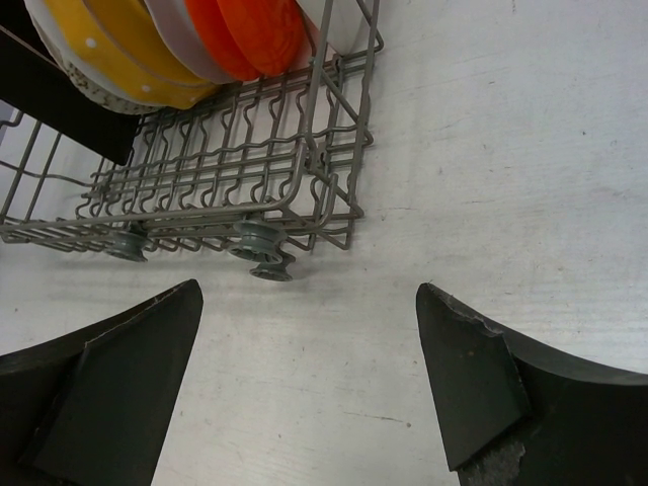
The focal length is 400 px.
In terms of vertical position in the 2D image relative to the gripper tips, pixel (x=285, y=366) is further down.
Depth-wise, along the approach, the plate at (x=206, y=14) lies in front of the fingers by 21.7 cm.
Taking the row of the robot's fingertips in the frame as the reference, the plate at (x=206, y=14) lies above it.
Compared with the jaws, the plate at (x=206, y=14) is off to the left.
